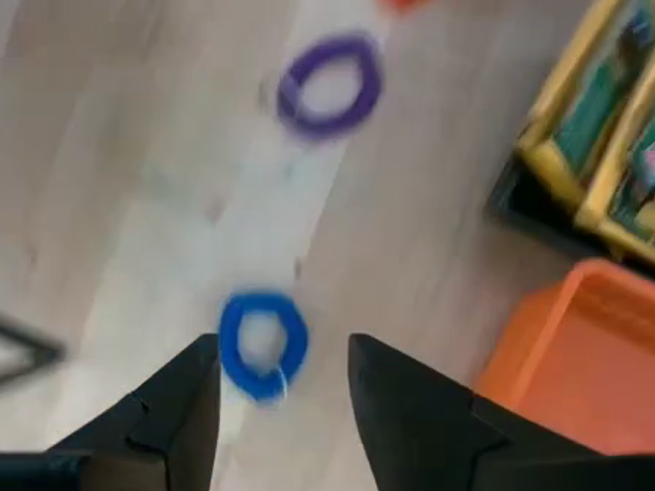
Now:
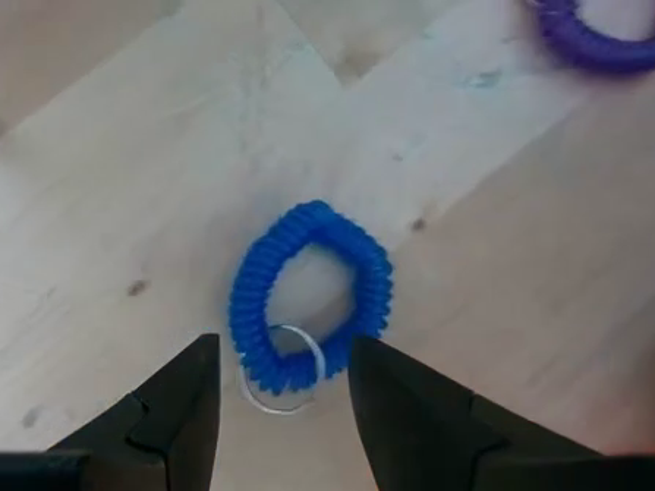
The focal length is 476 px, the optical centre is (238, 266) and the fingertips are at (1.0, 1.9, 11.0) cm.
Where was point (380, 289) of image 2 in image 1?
[297, 323]
